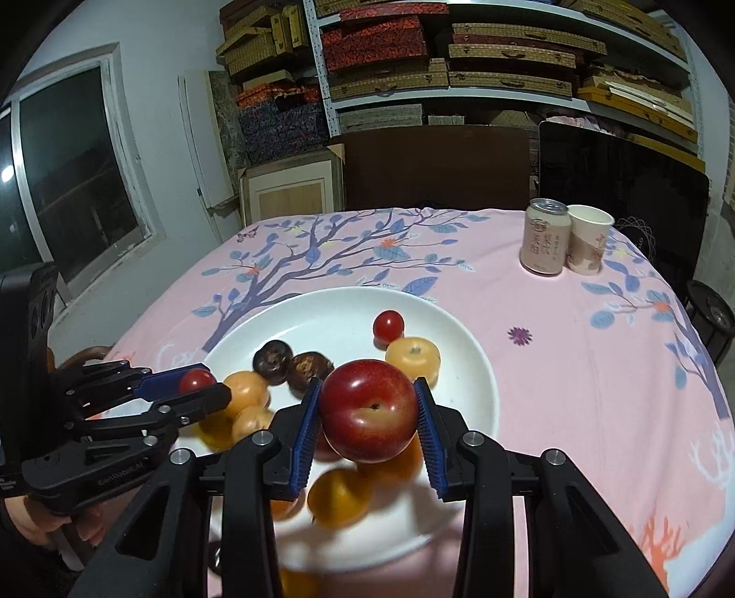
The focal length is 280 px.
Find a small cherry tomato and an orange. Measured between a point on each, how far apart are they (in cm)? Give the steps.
Small cherry tomato: pixel (389, 324), depth ≈ 25.1 cm
Orange: pixel (338, 501), depth ≈ 13.2 cm
Offset across the image ≈ 10.1 cm
Depth offset = 25.1 − 13.2 = 11.9 cm
Straight-line distance = √(offset across the image² + depth offset²) = √(10.1² + 11.9²) = 15.6 cm
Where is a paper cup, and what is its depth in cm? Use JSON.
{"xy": [590, 223], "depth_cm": 26.0}
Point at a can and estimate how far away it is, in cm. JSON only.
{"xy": [547, 227], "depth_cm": 28.4}
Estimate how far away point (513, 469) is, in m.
0.07
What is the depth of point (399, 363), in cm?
20.7
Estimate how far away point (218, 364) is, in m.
0.25
